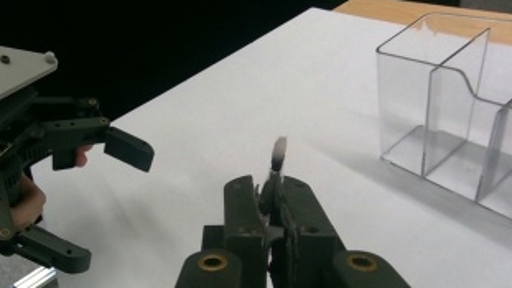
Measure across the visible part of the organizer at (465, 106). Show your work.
Actual span ~ 12.5 cm
Opposite edges: (478, 18), (478, 204)
Apparent span = 204 - 18 = 186 px
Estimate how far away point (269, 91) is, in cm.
44.2
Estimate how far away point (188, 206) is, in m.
0.344
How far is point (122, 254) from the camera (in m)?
0.327
